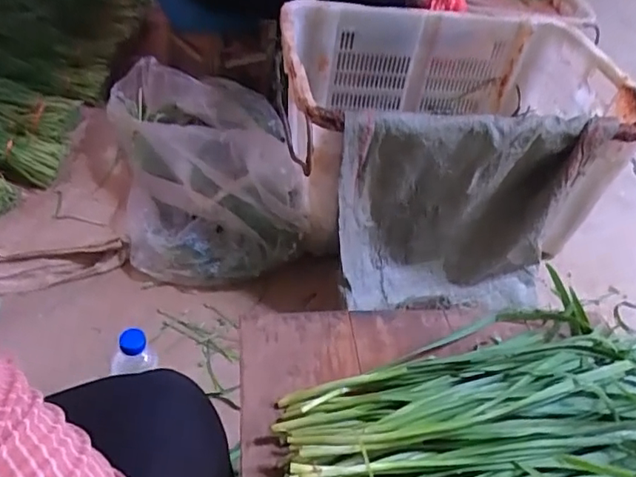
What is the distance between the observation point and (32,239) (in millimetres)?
1068

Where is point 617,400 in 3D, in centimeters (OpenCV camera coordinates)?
(28.5, 15.4, 52.5)

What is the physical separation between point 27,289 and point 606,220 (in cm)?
123.8

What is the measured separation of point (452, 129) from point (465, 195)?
6.18 inches

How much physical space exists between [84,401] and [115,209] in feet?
2.677

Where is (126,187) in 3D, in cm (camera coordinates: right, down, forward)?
(-41.3, -10.9, 119.2)

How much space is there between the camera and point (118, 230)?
1.067m

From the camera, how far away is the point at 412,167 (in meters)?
0.932

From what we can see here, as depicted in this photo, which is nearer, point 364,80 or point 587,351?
point 587,351

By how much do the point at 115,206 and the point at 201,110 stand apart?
0.969 feet

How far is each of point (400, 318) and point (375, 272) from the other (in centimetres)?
45.4

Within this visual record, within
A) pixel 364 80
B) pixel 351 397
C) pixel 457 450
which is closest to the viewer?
pixel 457 450

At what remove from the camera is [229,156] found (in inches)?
42.10

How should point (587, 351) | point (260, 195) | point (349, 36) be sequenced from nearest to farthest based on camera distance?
point (587, 351) → point (260, 195) → point (349, 36)

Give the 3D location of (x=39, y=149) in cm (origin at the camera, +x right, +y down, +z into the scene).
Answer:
(-59.2, -19.0, 117.8)

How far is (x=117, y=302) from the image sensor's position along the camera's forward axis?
101.9 cm

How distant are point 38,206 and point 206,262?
39.9 cm

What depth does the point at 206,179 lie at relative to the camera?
106.2 centimetres

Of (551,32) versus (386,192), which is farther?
(551,32)

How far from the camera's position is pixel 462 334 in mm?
602

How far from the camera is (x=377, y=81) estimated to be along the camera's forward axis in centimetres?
130.9

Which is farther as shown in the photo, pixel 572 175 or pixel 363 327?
pixel 572 175

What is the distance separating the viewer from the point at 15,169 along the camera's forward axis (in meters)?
1.147
